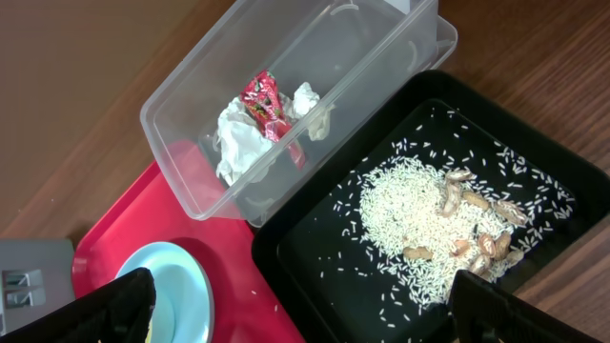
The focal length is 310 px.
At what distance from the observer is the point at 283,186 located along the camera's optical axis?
34.8cm

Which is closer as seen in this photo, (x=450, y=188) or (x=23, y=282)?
(x=450, y=188)

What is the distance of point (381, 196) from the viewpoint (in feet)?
1.054

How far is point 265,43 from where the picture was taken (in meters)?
0.403

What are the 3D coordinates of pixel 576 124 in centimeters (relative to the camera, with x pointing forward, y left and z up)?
(26.8, -24.0, 4.1)

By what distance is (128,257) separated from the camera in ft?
1.471

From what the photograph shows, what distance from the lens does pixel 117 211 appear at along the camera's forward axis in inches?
18.71

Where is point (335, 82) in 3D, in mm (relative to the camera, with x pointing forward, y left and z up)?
(381, -40, 109)

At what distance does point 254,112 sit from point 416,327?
284 millimetres

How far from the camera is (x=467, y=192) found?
0.939 feet

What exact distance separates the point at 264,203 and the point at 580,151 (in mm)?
299

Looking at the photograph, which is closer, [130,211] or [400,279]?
[400,279]

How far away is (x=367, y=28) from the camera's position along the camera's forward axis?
38.1 centimetres

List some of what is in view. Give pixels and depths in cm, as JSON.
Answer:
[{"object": "black tray", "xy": [285, 257], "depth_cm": 34.8}]

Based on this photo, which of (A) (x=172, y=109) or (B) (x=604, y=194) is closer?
(B) (x=604, y=194)

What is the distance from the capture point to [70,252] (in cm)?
48.9

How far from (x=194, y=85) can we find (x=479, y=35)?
328mm

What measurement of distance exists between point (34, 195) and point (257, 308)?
54.8 cm
